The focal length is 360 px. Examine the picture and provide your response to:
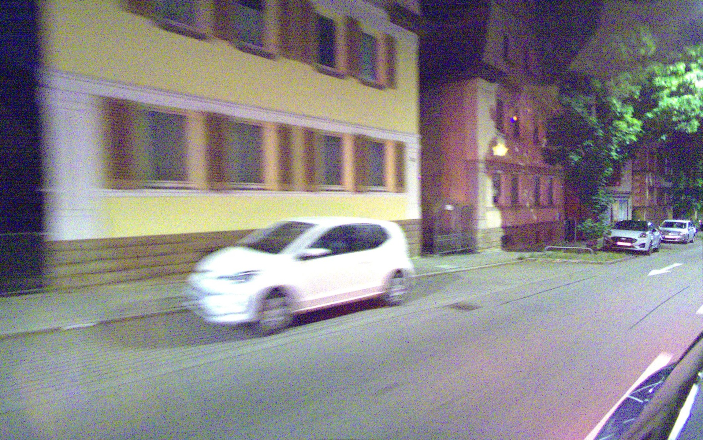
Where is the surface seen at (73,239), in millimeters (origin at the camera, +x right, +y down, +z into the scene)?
(-4595, 382, 6106)

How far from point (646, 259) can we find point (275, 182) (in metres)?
14.4

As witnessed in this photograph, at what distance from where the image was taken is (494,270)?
10.3 meters

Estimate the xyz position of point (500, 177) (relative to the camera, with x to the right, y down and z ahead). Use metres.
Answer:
(6.67, -1.59, 15.80)

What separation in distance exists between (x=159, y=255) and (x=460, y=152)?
39.4ft

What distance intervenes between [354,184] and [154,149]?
499cm

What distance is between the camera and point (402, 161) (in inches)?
450

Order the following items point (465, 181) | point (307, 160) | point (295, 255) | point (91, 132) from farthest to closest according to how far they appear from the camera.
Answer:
point (465, 181), point (307, 160), point (91, 132), point (295, 255)

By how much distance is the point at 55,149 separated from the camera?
5967mm

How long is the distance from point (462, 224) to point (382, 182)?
211 inches

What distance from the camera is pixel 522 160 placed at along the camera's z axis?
665 inches

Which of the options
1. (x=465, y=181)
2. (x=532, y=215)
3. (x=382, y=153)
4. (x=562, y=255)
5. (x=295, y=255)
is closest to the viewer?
(x=295, y=255)

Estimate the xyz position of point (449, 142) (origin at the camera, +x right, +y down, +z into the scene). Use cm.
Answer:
(434, -298, 1543)

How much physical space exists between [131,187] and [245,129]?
2873 mm

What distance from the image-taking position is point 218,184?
25.0 feet

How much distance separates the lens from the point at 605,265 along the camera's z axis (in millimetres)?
12059

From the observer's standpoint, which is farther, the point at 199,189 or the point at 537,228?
the point at 537,228

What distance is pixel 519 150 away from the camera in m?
16.7

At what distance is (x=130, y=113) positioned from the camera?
660 cm

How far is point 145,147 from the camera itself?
695 cm

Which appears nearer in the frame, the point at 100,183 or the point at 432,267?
the point at 100,183

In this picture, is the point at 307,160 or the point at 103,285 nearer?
the point at 103,285

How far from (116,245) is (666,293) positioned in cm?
1080
